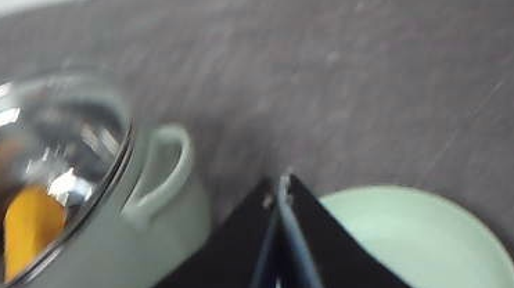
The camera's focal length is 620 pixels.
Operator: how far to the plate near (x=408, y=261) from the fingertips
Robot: The fingertips are 0.310 m from the plate near (x=408, y=261).
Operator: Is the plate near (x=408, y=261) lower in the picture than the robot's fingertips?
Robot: Yes.
